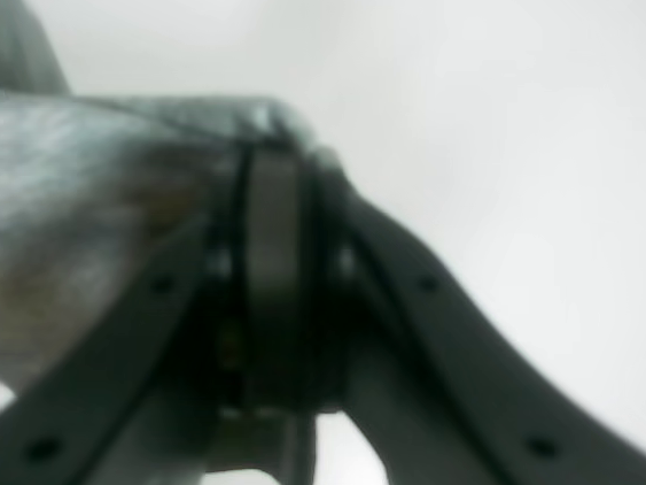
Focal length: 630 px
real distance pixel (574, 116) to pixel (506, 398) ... 0.305 m.
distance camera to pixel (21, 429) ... 0.061 m.
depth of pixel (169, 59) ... 0.285 m.
